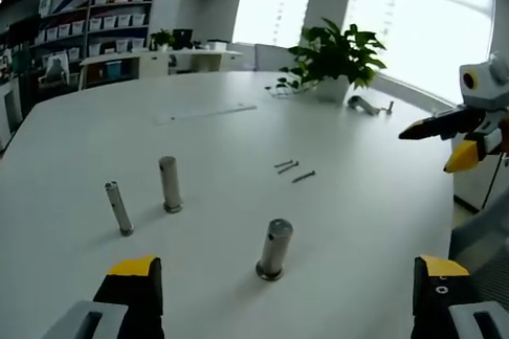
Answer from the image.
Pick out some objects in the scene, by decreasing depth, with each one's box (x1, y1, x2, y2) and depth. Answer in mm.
- white storage box: [115, 39, 129, 53], 3322 mm
- white storage box: [117, 15, 131, 27], 3064 mm
- green potted plant: [151, 29, 174, 51], 2495 mm
- green potted plant: [276, 18, 385, 104], 822 mm
- metal cylindrical pin: [159, 156, 182, 213], 208 mm
- metal cylindrical pin: [256, 219, 293, 281], 182 mm
- metal cylindrical pin: [105, 181, 133, 235], 159 mm

